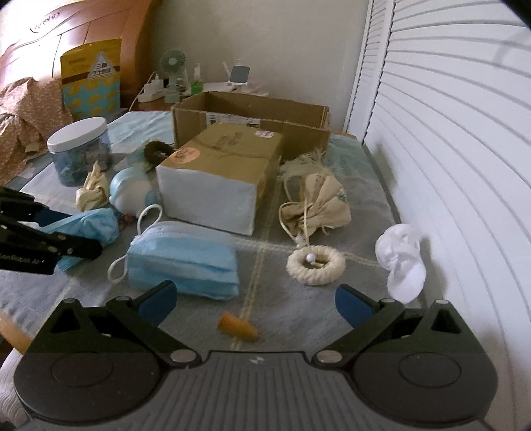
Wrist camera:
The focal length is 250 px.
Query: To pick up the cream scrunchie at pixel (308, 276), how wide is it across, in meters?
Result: around 0.048m
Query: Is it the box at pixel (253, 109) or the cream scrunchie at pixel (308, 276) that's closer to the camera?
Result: the cream scrunchie
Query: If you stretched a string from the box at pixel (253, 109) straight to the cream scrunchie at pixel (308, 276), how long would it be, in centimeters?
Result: around 33.8cm
